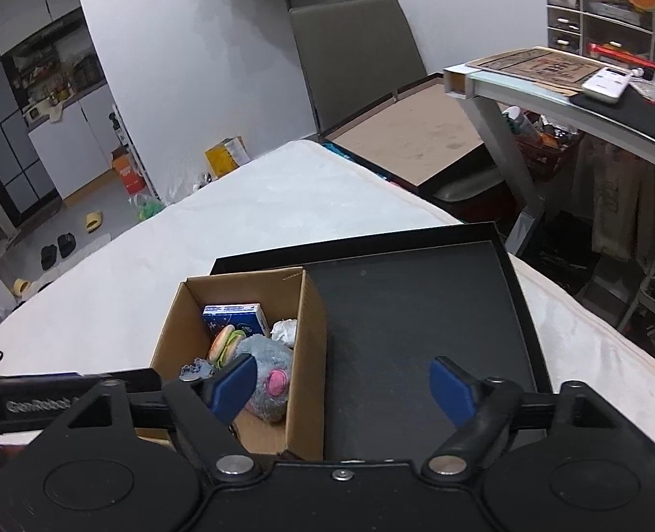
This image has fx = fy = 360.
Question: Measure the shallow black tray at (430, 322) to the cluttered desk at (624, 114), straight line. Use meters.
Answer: Approximately 0.327 m.

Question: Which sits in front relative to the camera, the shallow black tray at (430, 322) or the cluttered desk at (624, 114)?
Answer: The cluttered desk is the nearer one.

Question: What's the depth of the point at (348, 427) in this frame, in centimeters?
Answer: 33.7 cm.

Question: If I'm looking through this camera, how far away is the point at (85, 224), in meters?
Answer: Somewhere near 1.944 m.

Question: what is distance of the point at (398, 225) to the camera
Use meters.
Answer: The depth is 0.540 m.

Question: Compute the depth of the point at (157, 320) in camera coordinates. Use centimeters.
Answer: The camera is 51.6 cm from the point at (157, 320).

